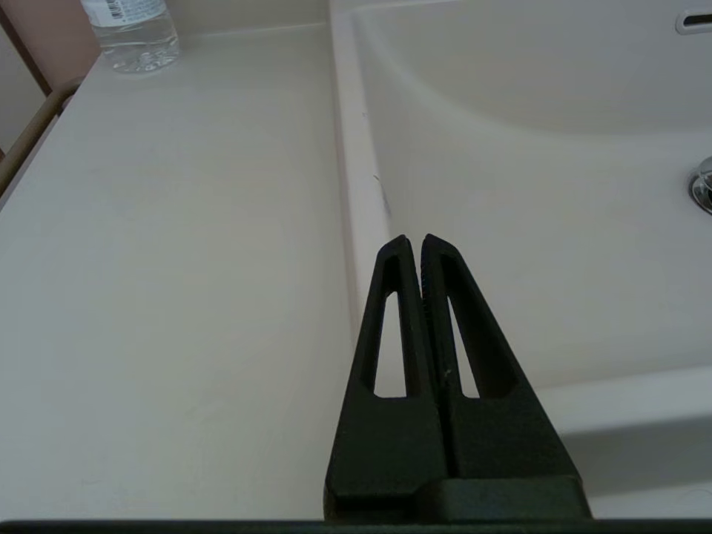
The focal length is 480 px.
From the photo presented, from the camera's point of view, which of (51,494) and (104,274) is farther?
(104,274)

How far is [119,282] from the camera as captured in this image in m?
0.323

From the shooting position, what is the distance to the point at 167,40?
1.582 feet

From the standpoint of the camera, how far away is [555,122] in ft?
1.358

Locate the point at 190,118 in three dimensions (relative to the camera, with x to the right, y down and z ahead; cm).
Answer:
(-14.7, -13.2, 43.7)

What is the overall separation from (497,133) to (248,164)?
21.2cm

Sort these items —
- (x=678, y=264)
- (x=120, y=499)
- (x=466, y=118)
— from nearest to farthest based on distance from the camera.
(x=120, y=499) → (x=678, y=264) → (x=466, y=118)

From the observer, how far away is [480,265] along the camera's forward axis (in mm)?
328

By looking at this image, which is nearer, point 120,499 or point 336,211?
point 120,499

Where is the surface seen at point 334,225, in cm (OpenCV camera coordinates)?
(-1.6, -2.9, 34.1)

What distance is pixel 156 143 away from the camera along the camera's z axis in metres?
0.416

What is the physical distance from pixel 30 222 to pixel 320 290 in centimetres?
23.2

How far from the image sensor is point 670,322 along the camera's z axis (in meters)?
0.290

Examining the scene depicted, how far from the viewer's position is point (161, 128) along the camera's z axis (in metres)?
0.429

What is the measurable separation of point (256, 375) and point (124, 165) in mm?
233

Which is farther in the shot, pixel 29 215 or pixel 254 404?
pixel 29 215

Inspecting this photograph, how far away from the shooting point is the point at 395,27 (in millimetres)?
379

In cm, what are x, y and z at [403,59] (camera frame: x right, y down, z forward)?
(3.8, -16.7, 39.1)

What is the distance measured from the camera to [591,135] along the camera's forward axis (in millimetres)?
415

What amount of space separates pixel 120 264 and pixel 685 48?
46.4 cm

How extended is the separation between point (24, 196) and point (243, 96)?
199 millimetres

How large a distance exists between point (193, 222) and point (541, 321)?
0.815 ft

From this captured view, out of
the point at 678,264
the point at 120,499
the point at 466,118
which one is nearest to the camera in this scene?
the point at 120,499
